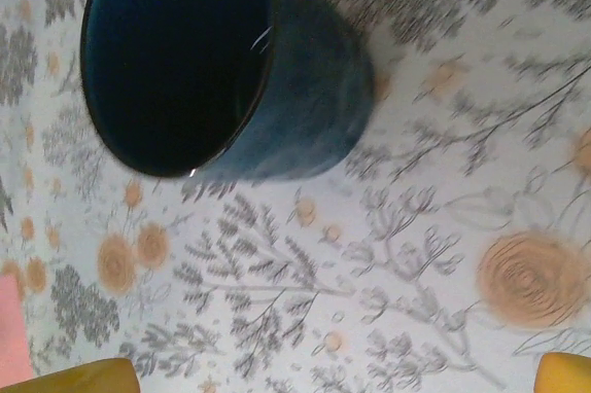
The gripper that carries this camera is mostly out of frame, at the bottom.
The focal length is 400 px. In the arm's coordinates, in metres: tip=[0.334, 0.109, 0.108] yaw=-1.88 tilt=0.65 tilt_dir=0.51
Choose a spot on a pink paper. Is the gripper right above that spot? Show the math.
Pink paper: at (12, 311)
Going straight down, the gripper lands at: (440, 300)
Gap right in the picture ≈ -0.371 m
Gap up in the picture ≈ -0.040 m
Picture right, in the arm's axes = (cos(yaw), sin(yaw)) = (cos(-1.88), sin(-1.88)) = (-0.304, -0.953)
Picture up, in the arm's axes = (-sin(yaw), cos(yaw)) = (0.953, -0.304)
Move = gap right · picture right + gap up · picture up = -0.371 · (-0.304, -0.953) + (-0.040) · (0.953, -0.304) = (0.075, 0.366) m
Target = tip + move = (0.334, 0.109) + (0.075, 0.366) = (0.409, 0.475) m
Length of the move = √(0.075² + 0.366²) = 0.374 m
Lined up (within 0.02 m)? 0.374 ≥ 0.02, so no
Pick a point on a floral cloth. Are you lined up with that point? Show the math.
Floral cloth: at (360, 316)
Going straight down, the gripper lands at: (440, 300)
Gap right in the picture ≈ -0.038 m
Gap up in the picture ≈ -0.011 m
Picture right, in the arm's axes = (cos(yaw), sin(yaw)) = (cos(-1.88), sin(-1.88)) = (-0.304, -0.953)
Picture up, in the arm's axes = (-sin(yaw), cos(yaw)) = (0.953, -0.304)
Move = gap right · picture right + gap up · picture up = -0.038 · (-0.304, -0.953) + (-0.011) · (0.953, -0.304) = (0.001, 0.040) m
Target = tip + move = (0.334, 0.109) + (0.001, 0.040) = (0.335, 0.149) m
Length of the move = √(0.001² + 0.040²) = 0.040 m
Lined up (within 0.02 m)? 0.040 ≥ 0.02, so no
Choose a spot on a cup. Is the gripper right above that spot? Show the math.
Cup: at (220, 78)
Going straight down, the gripper lands at: (440, 300)
Gap right in the picture ≈ -0.096 m
Gap up in the picture ≈ 0.106 m
Picture right, in the arm's axes = (cos(yaw), sin(yaw)) = (cos(-1.88), sin(-1.88)) = (-0.304, -0.953)
Picture up, in the arm's axes = (-sin(yaw), cos(yaw)) = (0.953, -0.304)
Move = gap right · picture right + gap up · picture up = -0.096 · (-0.304, -0.953) + 0.106 · (0.953, -0.304) = (0.130, 0.059) m
Target = tip + move = (0.334, 0.109) + (0.130, 0.059) = (0.464, 0.168) m
Length of the move = √(0.130² + 0.059²) = 0.143 m
Lined up (within 0.02 m)? 0.143 ≥ 0.02, so no
